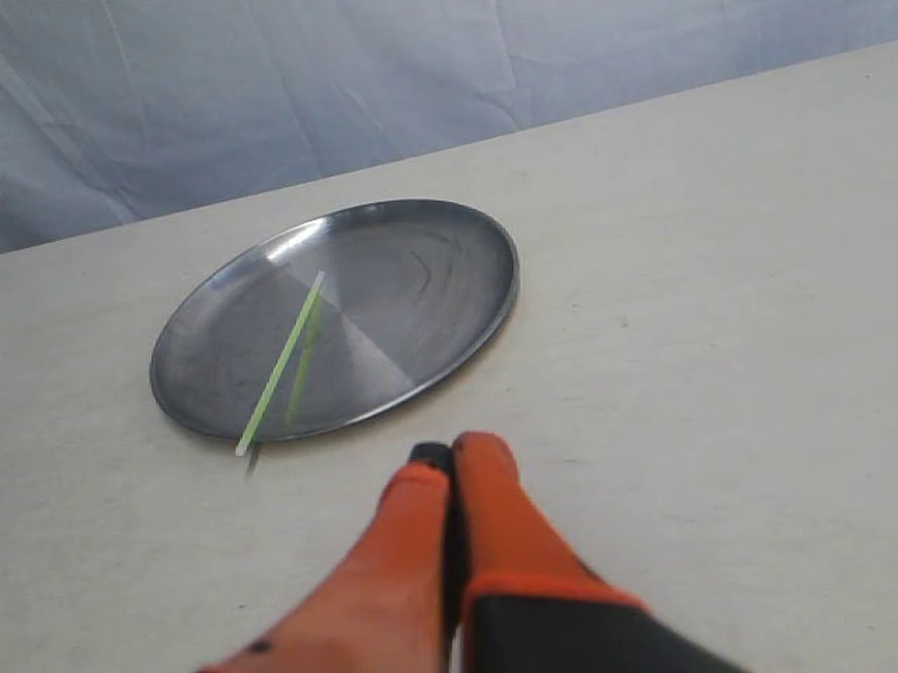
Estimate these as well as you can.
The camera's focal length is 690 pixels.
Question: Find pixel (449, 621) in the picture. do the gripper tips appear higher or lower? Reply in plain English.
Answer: In the picture, the gripper tips appear higher than pixel (449, 621).

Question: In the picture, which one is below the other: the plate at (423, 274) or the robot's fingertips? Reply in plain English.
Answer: In the picture, the robot's fingertips are below the plate at (423, 274).

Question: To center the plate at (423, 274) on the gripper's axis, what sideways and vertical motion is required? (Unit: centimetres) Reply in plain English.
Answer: The in-plane displacement from the gripper axis to the plate at (423, 274) amounts to 1.5 centimeters left and 7.8 centimeters down.

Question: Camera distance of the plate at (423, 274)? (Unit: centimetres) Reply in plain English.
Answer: The camera is 49.5 centimeters from the plate at (423, 274).

